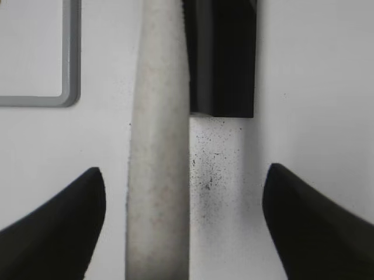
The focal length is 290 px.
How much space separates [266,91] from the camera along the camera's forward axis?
0.704 feet

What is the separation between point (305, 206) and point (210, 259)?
0.533 ft

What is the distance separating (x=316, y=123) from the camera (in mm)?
211

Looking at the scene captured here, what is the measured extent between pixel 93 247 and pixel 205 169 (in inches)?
4.99

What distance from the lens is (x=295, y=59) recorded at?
210 mm

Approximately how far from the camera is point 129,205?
0.273 feet

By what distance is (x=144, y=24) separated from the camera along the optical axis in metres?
0.086

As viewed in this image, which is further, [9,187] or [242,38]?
[9,187]

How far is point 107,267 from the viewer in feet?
0.783

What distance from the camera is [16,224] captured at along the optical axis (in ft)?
0.256

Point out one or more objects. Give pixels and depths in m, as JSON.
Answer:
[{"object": "handle", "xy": [159, 145], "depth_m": 0.081}, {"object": "black holder", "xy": [223, 58], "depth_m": 0.213}]

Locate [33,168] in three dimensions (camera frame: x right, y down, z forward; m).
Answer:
(-0.130, 0.033, 0.243)

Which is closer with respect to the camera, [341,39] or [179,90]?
[179,90]

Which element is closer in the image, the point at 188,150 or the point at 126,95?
the point at 188,150

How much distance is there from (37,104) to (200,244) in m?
0.172

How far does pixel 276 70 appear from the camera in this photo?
21.3 cm

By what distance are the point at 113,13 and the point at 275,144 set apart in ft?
0.531

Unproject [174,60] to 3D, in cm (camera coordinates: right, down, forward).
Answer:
(-0.4, -2.0, 8.4)
